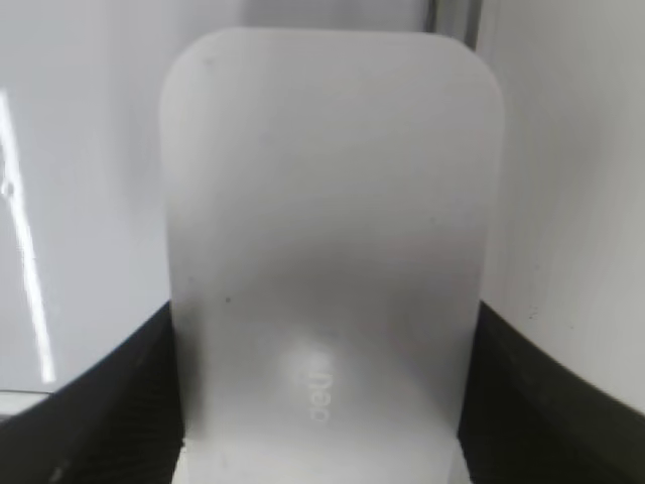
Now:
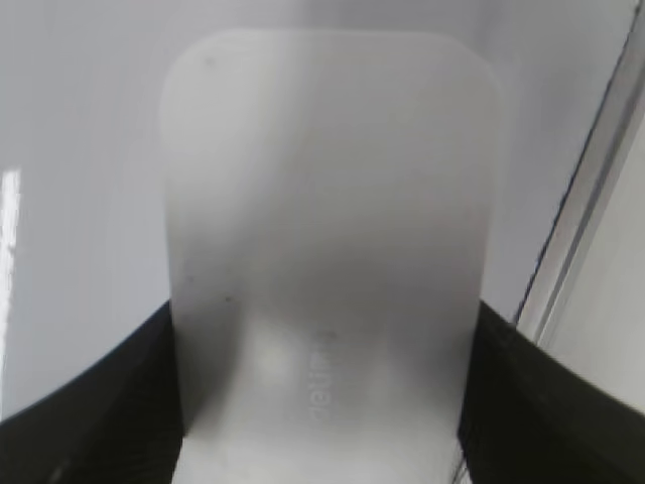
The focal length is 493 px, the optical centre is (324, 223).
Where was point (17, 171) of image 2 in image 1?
out of view
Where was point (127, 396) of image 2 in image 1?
on the gripper
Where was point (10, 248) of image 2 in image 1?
out of view
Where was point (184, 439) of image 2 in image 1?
moved
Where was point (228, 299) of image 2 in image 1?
moved
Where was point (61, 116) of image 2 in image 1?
out of view
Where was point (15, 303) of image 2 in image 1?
out of view
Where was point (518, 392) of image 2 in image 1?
on the gripper
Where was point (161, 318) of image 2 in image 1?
on the gripper
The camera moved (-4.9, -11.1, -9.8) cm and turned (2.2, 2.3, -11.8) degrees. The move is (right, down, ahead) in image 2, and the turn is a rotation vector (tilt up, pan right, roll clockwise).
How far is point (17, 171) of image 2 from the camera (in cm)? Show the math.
Match in image 1: out of view, so can't triangulate
Depth ~ 24.0 cm
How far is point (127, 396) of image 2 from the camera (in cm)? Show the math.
Match in image 1: it moves with the camera, so can't triangulate
Depth ~ 7.6 cm
